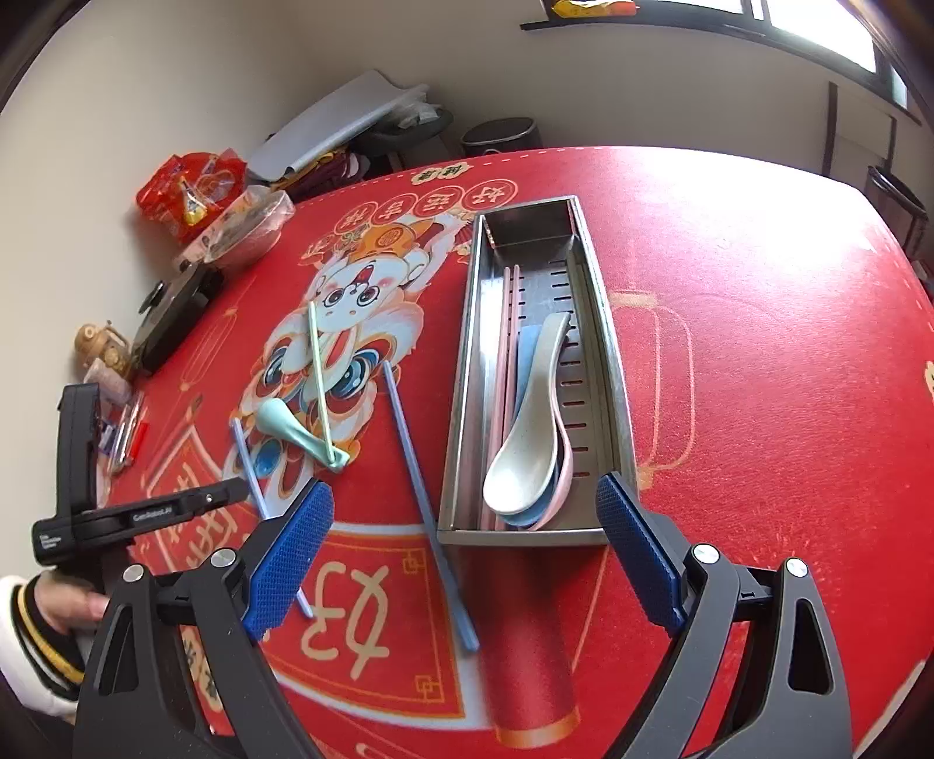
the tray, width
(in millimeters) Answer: 94mm
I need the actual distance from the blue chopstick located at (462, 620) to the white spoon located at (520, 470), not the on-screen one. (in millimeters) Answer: 91mm
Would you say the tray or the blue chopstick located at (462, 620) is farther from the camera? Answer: the tray
